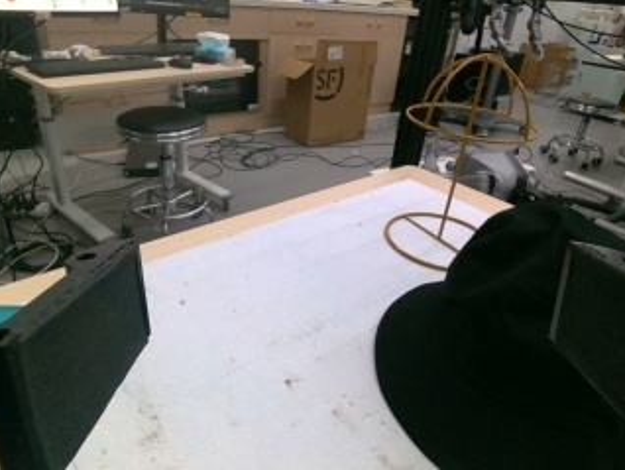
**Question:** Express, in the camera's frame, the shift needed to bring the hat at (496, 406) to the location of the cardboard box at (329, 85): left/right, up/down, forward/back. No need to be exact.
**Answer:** Left 0.01 meters; up 1.13 meters; forward 2.47 meters.

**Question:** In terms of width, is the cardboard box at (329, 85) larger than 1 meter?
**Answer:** No.

